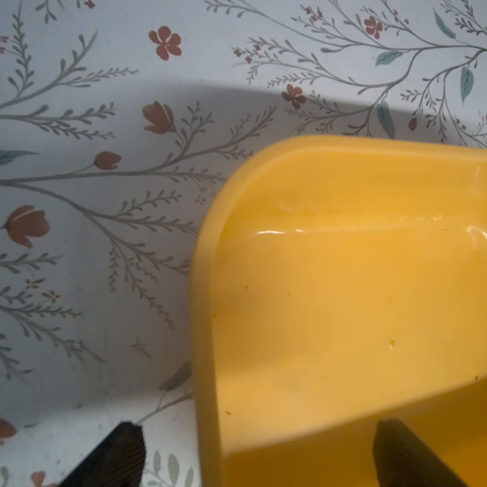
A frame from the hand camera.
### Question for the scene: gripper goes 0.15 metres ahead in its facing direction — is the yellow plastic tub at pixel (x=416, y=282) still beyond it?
no

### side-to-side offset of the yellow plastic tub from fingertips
My estimate is 0.099 metres to the right.

